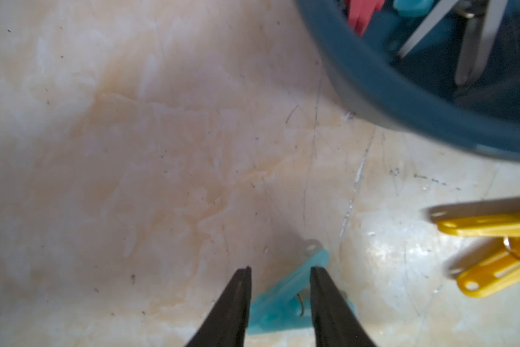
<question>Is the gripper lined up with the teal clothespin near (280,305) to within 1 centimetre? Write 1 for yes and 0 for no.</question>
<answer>0</answer>
